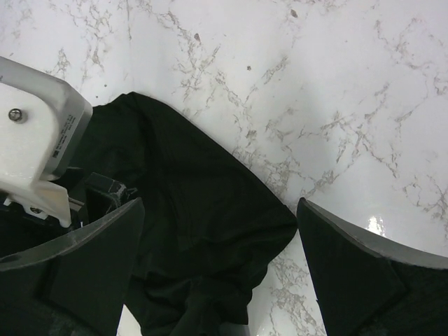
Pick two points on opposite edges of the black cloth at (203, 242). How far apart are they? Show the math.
Real span ≈ 30.1 cm
Edge pixels: (146, 96), (235, 323)
Apparent span = √((235 − 146)² + (323 − 96)²) = 244 px
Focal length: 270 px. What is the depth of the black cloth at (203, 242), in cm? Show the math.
Distance = focal length × real span ÷ apparent span = 270 × 30.1 ÷ 244 = 33.3 cm
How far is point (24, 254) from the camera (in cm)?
8.1
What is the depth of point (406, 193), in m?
0.248
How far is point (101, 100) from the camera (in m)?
0.421
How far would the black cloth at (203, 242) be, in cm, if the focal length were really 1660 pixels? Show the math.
Distance = focal length × real span ÷ apparent span = 1660 × 30.1 ÷ 244 = 204.8 cm
